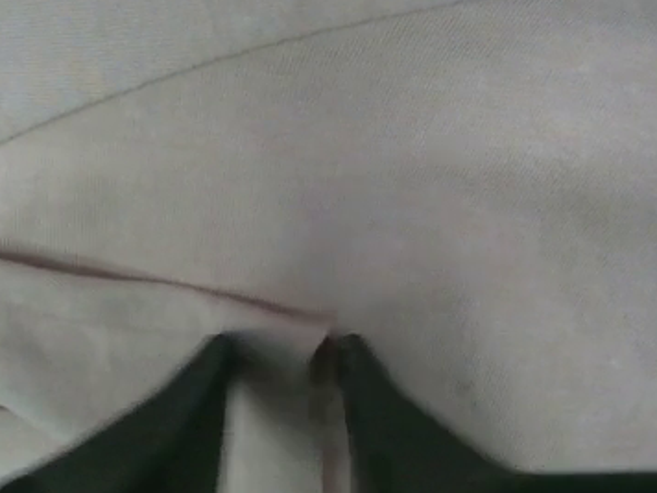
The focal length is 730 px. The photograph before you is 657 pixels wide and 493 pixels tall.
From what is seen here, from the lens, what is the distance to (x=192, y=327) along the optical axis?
6.13 inches

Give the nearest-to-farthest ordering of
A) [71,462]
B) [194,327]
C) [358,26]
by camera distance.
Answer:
1. [71,462]
2. [358,26]
3. [194,327]

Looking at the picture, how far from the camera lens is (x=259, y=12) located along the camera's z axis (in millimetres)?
137

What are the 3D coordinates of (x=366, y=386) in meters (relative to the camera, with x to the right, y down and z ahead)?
(0.006, 0.022, 0.114)

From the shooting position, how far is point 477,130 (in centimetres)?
13.9

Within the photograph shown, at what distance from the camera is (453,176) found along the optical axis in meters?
0.142

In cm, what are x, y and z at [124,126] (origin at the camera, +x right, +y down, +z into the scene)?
(-4.1, -2.4, 14.6)

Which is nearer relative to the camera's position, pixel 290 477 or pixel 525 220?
pixel 525 220

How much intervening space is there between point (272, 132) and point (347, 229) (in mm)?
25

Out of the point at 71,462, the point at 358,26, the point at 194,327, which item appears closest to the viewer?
the point at 71,462

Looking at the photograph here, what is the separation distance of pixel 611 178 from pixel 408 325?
0.164ft

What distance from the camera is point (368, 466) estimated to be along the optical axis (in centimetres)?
8.7

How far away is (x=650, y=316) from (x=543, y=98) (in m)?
0.050

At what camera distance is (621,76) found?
0.133m

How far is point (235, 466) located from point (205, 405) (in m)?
0.068

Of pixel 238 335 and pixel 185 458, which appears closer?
pixel 185 458

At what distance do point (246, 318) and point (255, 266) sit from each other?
1.1 centimetres

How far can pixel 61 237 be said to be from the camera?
15.5cm

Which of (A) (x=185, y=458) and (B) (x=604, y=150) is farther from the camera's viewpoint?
(B) (x=604, y=150)

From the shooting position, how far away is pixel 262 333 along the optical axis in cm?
15.2

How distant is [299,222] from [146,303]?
3.8cm

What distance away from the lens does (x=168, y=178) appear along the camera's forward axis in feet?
0.487

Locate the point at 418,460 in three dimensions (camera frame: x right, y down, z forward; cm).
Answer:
(1.0, 2.5, 8.4)
